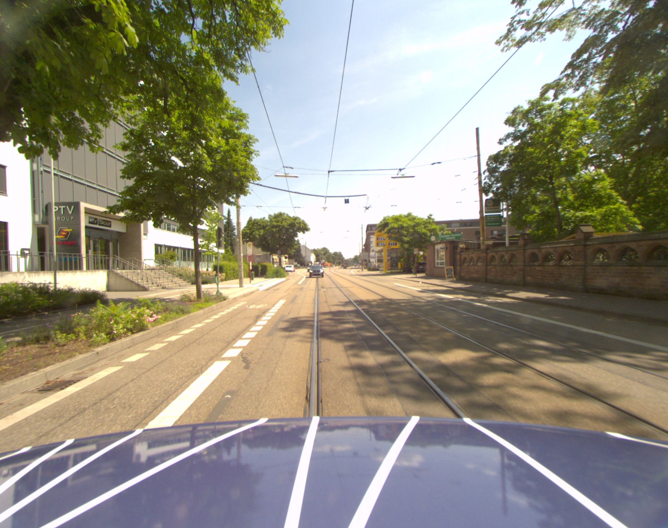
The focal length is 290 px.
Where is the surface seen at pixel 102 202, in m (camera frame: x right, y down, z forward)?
(-17.77, -4.68, 21.53)

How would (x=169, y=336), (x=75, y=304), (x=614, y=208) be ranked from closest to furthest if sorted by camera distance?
(x=169, y=336)
(x=75, y=304)
(x=614, y=208)

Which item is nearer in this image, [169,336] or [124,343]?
[124,343]

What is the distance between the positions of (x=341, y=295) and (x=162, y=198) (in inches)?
361

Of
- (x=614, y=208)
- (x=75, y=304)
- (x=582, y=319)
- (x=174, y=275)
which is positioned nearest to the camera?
(x=582, y=319)

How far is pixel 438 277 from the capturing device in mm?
29044

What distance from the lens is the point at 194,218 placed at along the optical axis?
39.5 ft

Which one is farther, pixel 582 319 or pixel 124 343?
pixel 582 319

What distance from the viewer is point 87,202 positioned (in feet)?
66.0

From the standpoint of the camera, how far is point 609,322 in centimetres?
861

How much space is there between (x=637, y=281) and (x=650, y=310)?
5.89 ft

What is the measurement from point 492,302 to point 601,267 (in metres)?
4.08

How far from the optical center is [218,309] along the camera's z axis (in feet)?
38.3

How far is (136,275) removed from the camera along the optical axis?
19.0 m

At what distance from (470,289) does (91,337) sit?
17.2m

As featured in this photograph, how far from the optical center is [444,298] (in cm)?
1393

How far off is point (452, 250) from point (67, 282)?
28038 millimetres

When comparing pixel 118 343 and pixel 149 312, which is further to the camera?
pixel 149 312

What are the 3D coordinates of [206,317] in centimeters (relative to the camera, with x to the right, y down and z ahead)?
(-459, 191, 1021)

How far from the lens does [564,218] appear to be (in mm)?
17354

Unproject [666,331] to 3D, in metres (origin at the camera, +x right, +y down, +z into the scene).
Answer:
(7.93, 1.63, 7.52)

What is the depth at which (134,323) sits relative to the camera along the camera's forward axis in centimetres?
663

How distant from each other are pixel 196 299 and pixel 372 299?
7.67m
